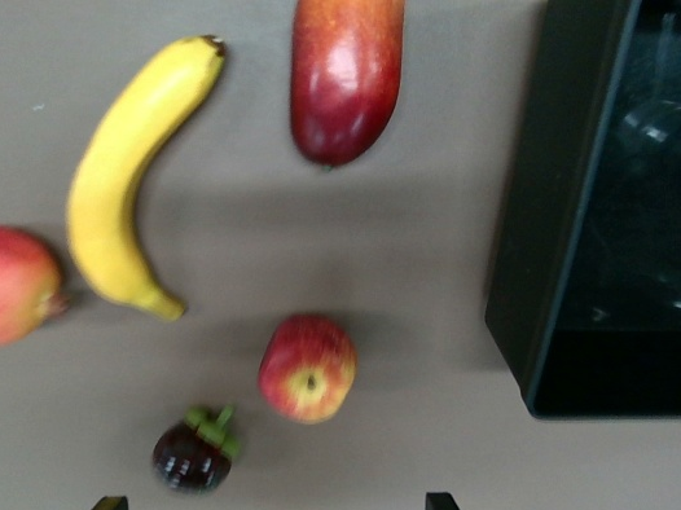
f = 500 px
Q: Viewing the camera frame through a mirror by mistake, on which side of the gripper would the curved yellow banana seem to be, right or left?
A: right
Q: Suppose the curved yellow banana gets carried past the apple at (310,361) to its far side. Would it go left or right across the image?
A: right
